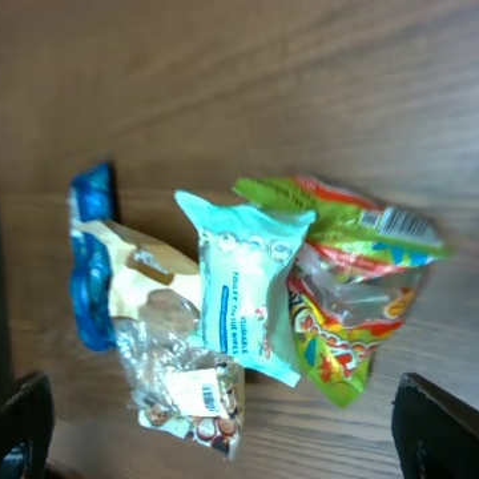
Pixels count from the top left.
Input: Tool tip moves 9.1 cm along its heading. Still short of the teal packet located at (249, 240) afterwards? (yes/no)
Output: Yes.
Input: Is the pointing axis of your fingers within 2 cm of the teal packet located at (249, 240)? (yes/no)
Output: No.
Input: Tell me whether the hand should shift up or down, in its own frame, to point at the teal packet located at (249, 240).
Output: Down.
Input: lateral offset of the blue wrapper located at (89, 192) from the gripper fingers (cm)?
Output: Left by 12.9 cm.
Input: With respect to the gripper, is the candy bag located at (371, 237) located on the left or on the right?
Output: Right.
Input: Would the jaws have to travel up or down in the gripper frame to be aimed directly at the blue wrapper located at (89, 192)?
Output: Down.
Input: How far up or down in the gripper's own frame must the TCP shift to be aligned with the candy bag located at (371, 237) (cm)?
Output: Down by 3.7 cm.
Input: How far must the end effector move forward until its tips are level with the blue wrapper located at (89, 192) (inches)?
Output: ~12.8 in.
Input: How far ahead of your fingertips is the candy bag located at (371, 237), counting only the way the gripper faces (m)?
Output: ~0.166 m.
